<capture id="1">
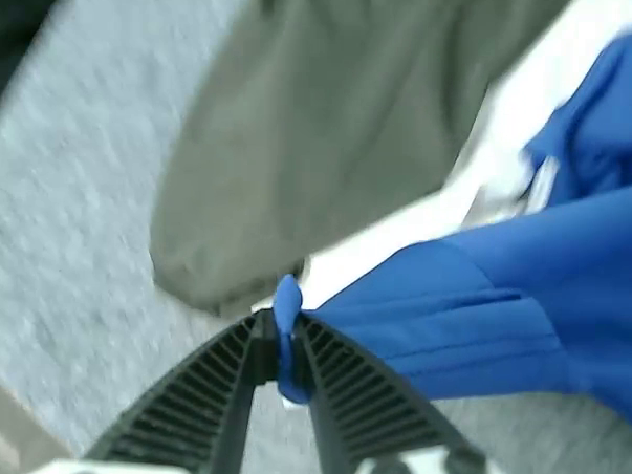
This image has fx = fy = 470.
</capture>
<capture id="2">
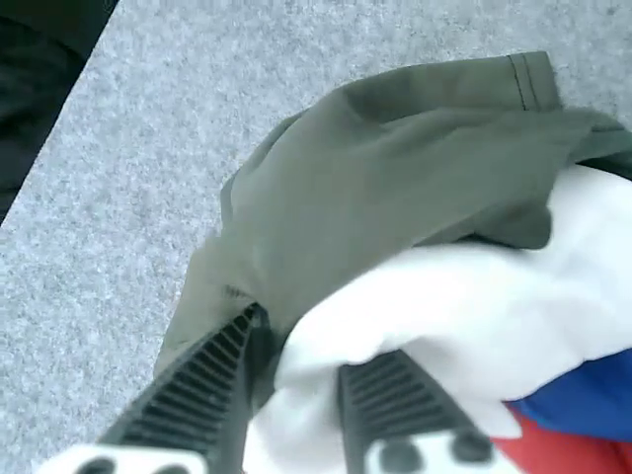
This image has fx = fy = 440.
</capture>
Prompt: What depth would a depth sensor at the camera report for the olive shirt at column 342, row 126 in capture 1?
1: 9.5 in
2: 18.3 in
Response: 1: 9.5 in

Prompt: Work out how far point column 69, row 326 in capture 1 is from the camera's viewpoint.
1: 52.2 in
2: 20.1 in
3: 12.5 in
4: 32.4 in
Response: 3: 12.5 in

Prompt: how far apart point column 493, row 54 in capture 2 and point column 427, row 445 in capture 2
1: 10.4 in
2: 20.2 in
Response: 1: 10.4 in

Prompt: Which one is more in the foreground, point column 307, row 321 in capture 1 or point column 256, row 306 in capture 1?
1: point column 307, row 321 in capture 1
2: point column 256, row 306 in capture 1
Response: 1: point column 307, row 321 in capture 1

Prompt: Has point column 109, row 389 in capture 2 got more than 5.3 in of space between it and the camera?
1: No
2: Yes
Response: 2: Yes

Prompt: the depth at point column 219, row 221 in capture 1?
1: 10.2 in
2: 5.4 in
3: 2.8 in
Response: 1: 10.2 in

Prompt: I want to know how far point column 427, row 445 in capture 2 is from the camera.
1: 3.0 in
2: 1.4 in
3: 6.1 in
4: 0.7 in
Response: 1: 3.0 in

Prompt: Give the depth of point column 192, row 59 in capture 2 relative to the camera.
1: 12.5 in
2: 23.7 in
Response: 1: 12.5 in

